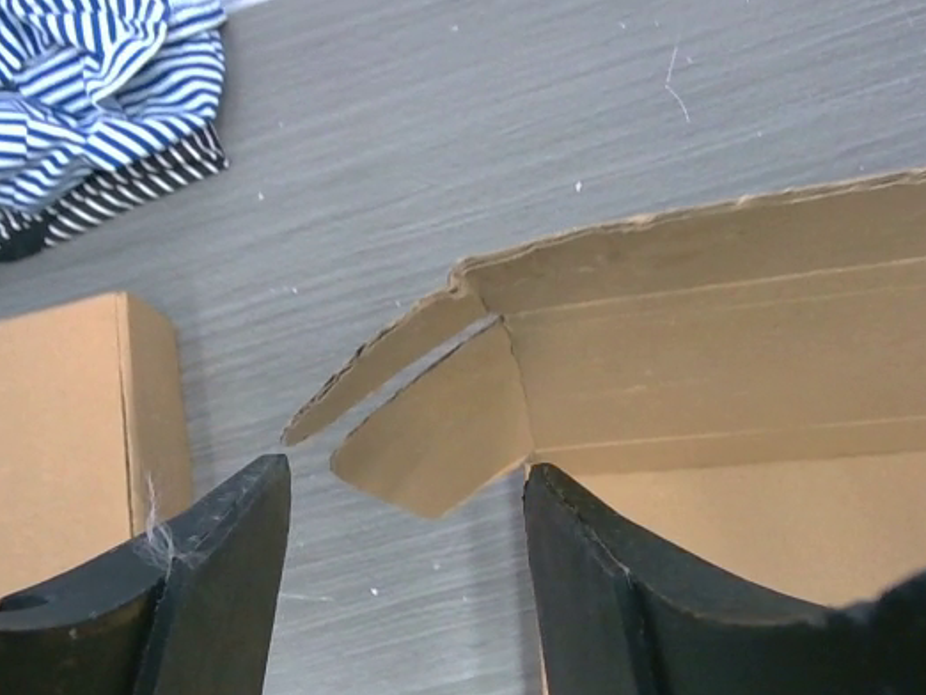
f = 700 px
<question>Is the box at x=735, y=428 within a radius of 30 centimetres around the gripper fingertips?</question>
<answer>Yes</answer>
<question>By how much should the gripper move forward to bring its tips level with the cloth at x=109, y=192? Roughly is fine. Don't use digits.</question>
<answer>Thirty centimetres</answer>
<question>How far from the camera would you say the cardboard at x=6, y=454 is? Roughly is fine. Don't use digits.</question>
<answer>Thirty-six centimetres</answer>
<question>Lateral shift needed to align the end effector with the cardboard at x=6, y=454? Roughly is fine. Don't use digits.</question>
<answer>Left: twenty-one centimetres</answer>
